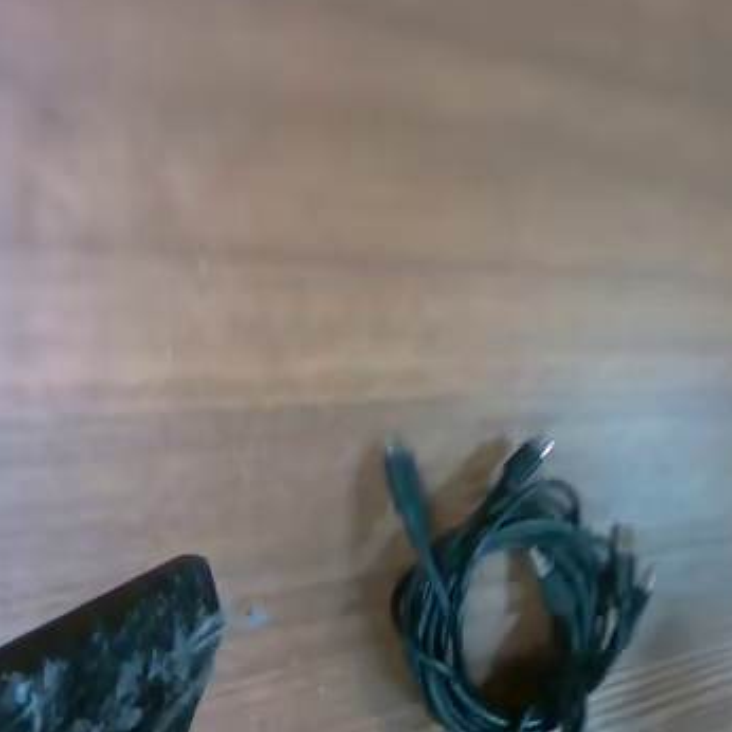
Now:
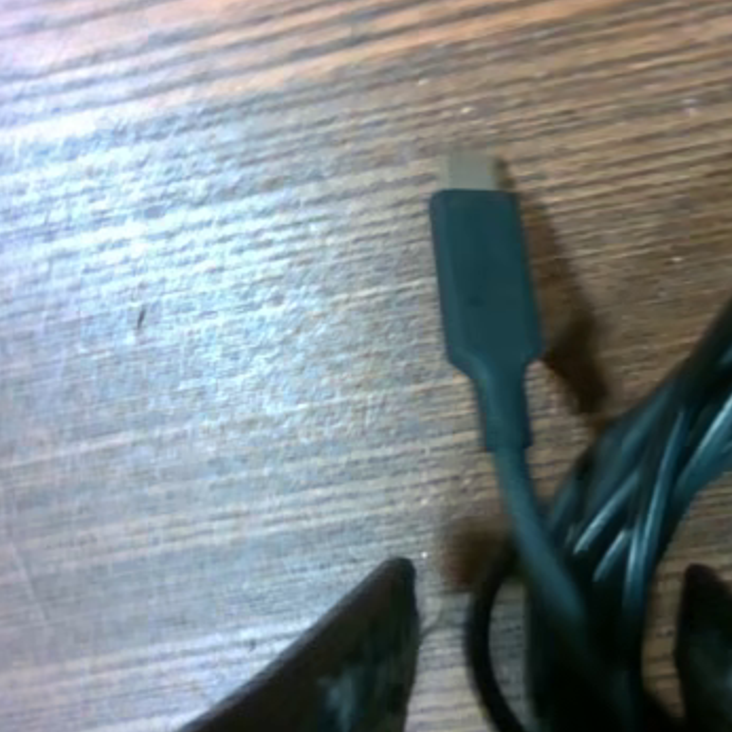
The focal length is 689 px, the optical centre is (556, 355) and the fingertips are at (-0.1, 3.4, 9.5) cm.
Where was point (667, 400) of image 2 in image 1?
[471, 526]
